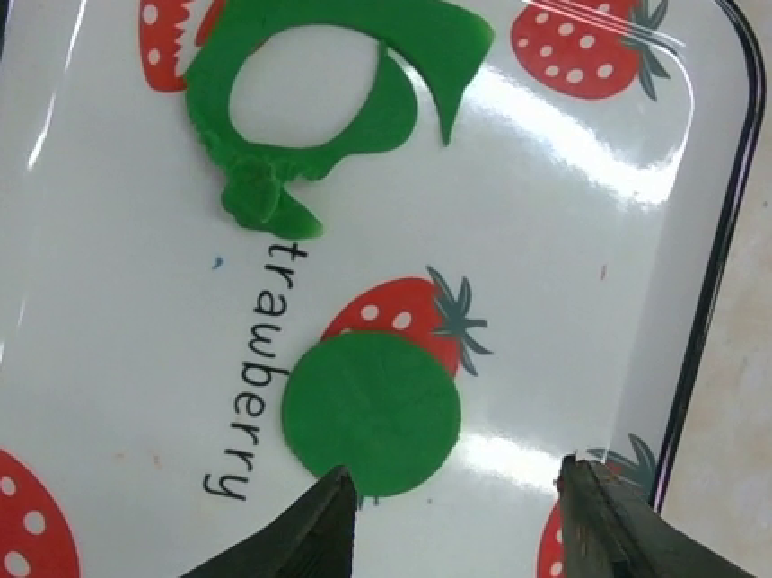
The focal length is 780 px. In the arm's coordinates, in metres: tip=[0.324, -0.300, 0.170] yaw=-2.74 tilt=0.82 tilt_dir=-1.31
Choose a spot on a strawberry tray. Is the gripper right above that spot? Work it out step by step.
Strawberry tray: at (516, 250)
Spot straight below the gripper: (409, 410)
Error right in the image ~ 0.040 m
Error up in the image ~ 0.061 m
Image right, in the arm's axes = (cos(yaw), sin(yaw)) = (cos(-2.74), sin(-2.74)) = (-0.920, -0.391)
Image up, in the arm's axes = (-sin(yaw), cos(yaw)) = (0.391, -0.920)
Move = error right * image right + error up * image up = 0.040 * (-0.920, -0.391) + 0.061 * (0.391, -0.920) = (-0.013, -0.072) m
Target = tip + move = (0.324, -0.300) + (-0.013, -0.072) = (0.311, -0.372) m
Length of the move = sqrt((-0.013)**2 + (-0.072)**2) = 0.073 m
Lined up (within 0.02 m)? 0.073 >= 0.02, so no
